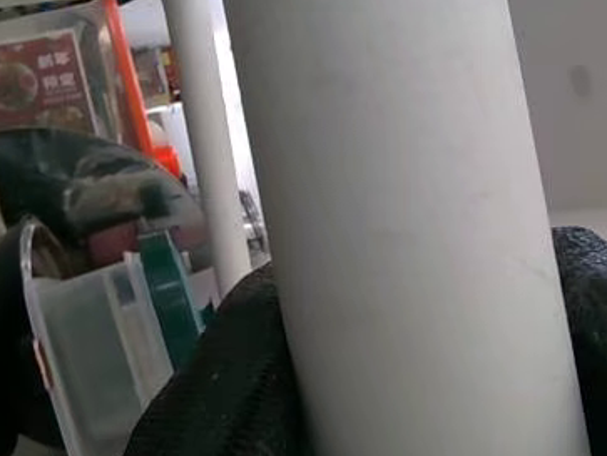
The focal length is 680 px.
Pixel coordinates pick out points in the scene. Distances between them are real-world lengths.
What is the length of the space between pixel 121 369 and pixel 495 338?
896mm

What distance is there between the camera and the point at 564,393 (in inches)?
2.55

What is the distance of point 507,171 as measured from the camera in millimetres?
62

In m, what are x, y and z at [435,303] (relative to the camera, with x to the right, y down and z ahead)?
(0.012, 0.007, 0.062)

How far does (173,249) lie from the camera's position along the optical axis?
1.012 m

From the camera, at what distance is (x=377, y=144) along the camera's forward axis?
6.1 centimetres

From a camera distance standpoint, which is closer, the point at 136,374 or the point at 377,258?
the point at 377,258

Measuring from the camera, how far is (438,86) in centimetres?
6.0

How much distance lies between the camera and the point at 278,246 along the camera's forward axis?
0.228 feet

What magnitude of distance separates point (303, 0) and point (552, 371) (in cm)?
4.3

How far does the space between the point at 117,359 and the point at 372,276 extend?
89.2 cm

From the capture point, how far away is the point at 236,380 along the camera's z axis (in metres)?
0.068

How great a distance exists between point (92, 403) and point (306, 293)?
2.950 ft

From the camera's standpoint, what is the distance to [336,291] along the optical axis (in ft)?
0.213

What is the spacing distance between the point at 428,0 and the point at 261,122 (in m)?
0.020

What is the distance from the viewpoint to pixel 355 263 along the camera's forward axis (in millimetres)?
63

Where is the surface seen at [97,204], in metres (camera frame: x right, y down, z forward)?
(-0.365, -0.044, 1.248)

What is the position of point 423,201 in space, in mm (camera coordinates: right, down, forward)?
(11, -3, 61)

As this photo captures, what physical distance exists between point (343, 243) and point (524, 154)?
0.065 ft

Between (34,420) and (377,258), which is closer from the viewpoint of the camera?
(377,258)

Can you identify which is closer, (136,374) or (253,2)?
(253,2)
